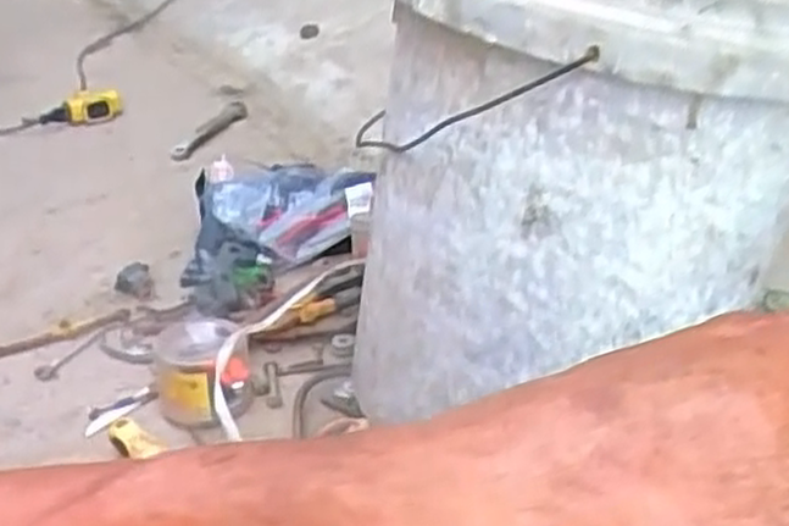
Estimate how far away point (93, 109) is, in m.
1.536
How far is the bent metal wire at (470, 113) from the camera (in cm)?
56.3
